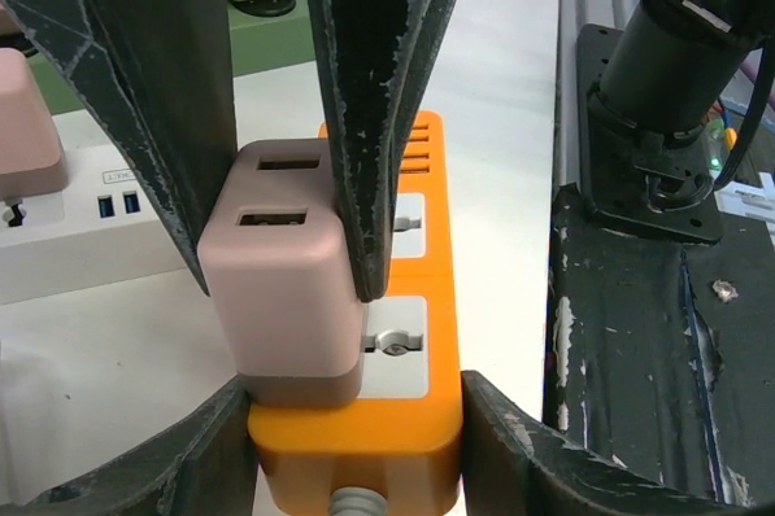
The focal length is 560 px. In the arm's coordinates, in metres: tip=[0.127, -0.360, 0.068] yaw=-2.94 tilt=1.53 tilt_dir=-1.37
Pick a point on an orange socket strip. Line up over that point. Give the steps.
Orange socket strip: at (381, 444)
Going straight down, the gripper lands at: (361, 383)
Error right in the picture ≈ 0.003 m
Error up in the picture ≈ -0.026 m
Picture right, in the arm's axes = (cos(yaw), sin(yaw)) = (cos(-2.94), sin(-2.94)) = (-0.980, -0.200)
Picture up, in the arm's axes = (-sin(yaw), cos(yaw)) = (0.200, -0.980)
Move = error right × picture right + error up × picture up = 0.003 × (-0.980, -0.200) + (-0.026) × (0.200, -0.980) = (-0.008, 0.025) m
Target = tip + move = (0.127, -0.360) + (-0.008, 0.025) = (0.119, -0.335) m
Length of the move = √((-0.008)² + 0.025²) = 0.026 m
Lined up before the move (within 0.02 m)? 0.026 ≥ 0.02, so no
